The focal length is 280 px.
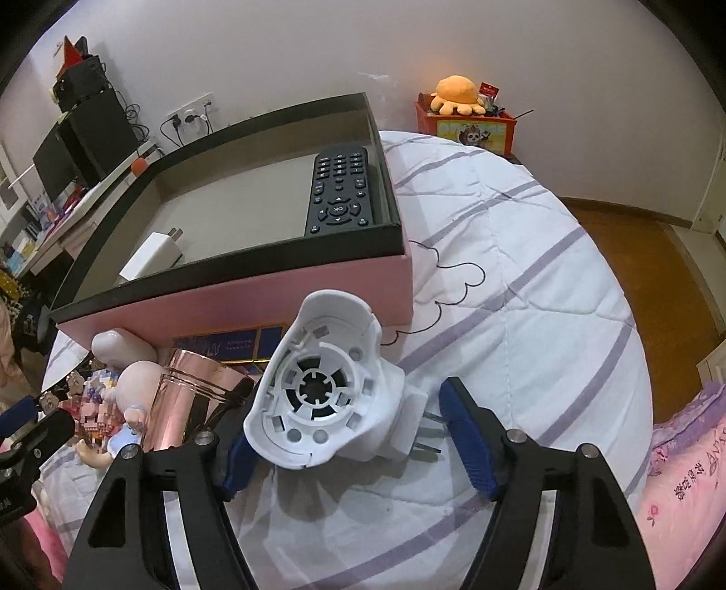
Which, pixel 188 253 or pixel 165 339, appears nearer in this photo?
pixel 165 339

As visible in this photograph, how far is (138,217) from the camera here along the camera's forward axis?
0.240 meters

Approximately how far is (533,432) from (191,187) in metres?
0.391

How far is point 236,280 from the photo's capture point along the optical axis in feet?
0.348

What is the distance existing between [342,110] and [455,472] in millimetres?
307

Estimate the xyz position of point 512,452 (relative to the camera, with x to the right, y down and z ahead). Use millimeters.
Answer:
(45, 41, 64)

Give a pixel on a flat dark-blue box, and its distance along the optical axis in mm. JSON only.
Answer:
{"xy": [232, 347], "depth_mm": 130}

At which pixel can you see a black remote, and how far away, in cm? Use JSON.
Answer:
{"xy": [338, 193], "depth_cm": 17.8}

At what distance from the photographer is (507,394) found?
10.5cm

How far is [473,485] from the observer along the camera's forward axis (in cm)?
6.9

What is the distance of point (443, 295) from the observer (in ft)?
0.461

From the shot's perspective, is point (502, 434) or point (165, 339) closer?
point (502, 434)

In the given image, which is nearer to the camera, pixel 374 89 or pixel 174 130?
pixel 374 89

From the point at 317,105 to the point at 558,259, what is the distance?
0.259 meters

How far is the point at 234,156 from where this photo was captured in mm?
263

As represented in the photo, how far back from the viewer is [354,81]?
0.771 m

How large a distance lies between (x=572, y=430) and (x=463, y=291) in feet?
0.297

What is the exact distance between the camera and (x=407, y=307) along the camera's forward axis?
12.4 centimetres

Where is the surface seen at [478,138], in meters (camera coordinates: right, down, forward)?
(0.407, -0.583, 0.752)
